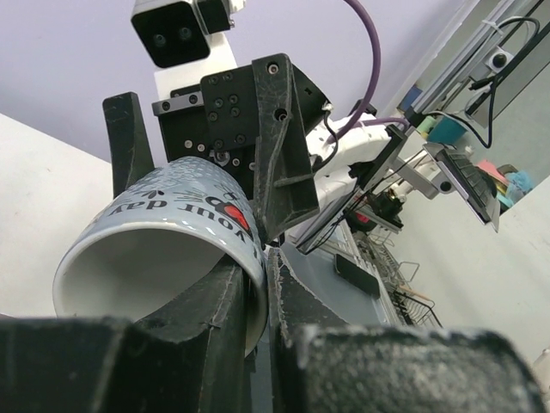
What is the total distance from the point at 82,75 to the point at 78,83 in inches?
0.75

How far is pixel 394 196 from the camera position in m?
1.625

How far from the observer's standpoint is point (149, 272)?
15.4 centimetres

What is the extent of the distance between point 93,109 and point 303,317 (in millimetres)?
764

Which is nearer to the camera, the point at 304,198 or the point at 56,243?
the point at 304,198

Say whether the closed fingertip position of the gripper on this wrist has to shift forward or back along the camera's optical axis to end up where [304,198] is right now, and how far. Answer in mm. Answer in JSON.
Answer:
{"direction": "forward", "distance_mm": 86}

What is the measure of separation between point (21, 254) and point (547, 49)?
0.864 meters

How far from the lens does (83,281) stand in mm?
129

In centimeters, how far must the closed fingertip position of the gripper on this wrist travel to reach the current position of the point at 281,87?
11.7

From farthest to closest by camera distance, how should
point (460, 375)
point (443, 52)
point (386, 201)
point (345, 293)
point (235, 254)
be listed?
point (386, 201)
point (345, 293)
point (443, 52)
point (235, 254)
point (460, 375)

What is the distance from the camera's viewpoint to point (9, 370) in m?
0.030

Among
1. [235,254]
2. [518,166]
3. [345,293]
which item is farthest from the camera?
[518,166]

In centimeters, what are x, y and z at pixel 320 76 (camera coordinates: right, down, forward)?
(9.3, -26.3, 75.6)

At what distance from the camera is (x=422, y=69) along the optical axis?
81.3 cm

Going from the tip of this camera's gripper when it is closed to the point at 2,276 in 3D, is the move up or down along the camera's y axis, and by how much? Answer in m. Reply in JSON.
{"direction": "down", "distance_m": 0.068}

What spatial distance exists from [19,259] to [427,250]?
2.811 m

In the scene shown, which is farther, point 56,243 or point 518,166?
point 518,166

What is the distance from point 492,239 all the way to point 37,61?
261.6cm

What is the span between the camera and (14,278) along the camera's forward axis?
0.457 m

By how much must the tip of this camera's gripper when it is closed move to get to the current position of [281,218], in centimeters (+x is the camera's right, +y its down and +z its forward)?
(1.0, -1.2, 5.2)

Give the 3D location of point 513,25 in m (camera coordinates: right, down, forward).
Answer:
(0.420, -0.318, 0.654)

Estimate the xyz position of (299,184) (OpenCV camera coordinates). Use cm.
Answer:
(1.5, -1.4, 23.4)

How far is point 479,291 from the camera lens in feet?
7.718

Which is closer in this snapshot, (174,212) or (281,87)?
(174,212)

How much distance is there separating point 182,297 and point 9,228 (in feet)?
1.765

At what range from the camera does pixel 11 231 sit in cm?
50.2

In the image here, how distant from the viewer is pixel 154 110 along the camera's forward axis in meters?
0.258
